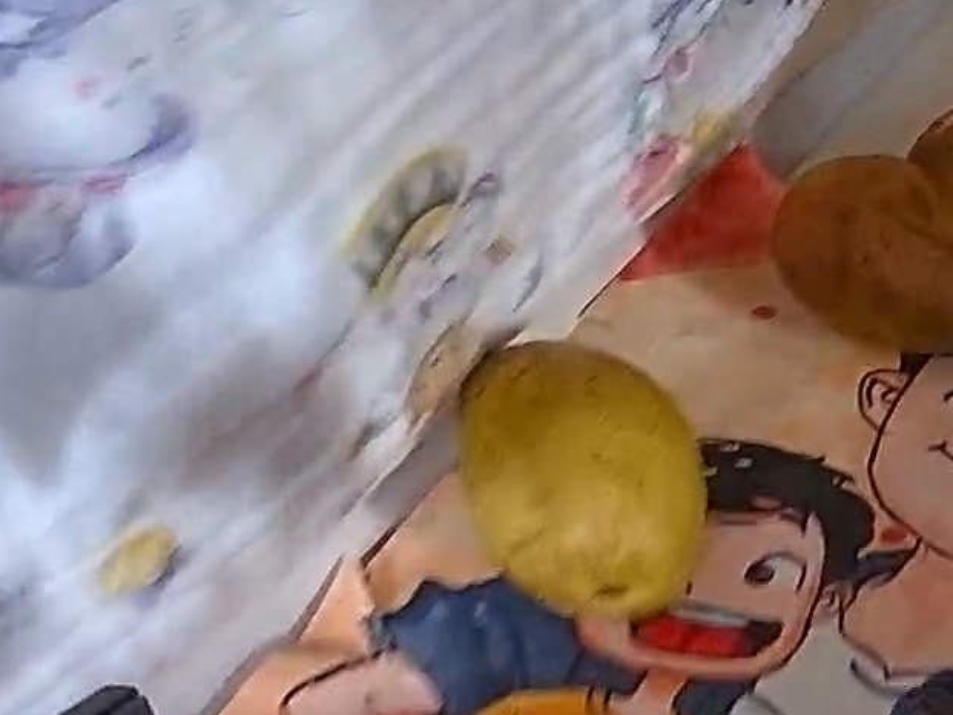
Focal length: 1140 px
> Check whether the width of the lemon at x=583, y=474 is under 20 millimetres. Reply YES or NO.
NO.
